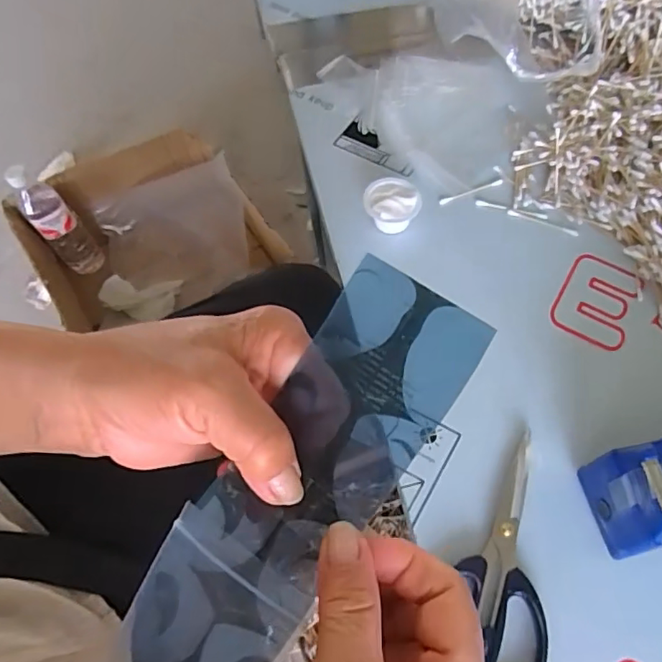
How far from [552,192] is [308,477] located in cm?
44.6

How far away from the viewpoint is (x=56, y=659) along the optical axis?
0.943 ft

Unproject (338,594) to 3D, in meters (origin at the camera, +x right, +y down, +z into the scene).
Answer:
(0.003, 0.087, 0.180)

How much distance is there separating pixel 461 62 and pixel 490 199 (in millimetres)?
193

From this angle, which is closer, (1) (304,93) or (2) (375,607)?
(2) (375,607)

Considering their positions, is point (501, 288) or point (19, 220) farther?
point (19, 220)

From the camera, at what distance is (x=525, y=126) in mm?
584

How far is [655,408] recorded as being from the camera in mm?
435

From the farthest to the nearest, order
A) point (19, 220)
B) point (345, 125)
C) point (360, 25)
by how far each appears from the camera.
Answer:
point (19, 220), point (360, 25), point (345, 125)

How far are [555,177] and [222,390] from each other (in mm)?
468

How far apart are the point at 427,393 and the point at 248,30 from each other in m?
1.27

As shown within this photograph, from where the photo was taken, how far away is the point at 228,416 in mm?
196

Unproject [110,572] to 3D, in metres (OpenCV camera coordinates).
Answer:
(-0.137, 0.154, 0.362)

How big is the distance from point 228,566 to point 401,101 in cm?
52.7

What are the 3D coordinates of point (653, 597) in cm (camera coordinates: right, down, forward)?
(23.7, 19.6, 37.0)

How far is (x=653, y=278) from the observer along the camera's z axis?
0.48m

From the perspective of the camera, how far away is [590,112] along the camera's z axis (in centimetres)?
54.1

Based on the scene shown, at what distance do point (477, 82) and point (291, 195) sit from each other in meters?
0.60

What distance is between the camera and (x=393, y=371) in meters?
0.21

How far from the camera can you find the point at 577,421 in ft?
1.45

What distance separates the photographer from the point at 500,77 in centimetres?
61.0

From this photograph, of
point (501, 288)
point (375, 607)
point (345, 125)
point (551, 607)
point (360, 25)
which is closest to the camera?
point (375, 607)

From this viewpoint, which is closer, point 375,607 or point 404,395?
point 375,607
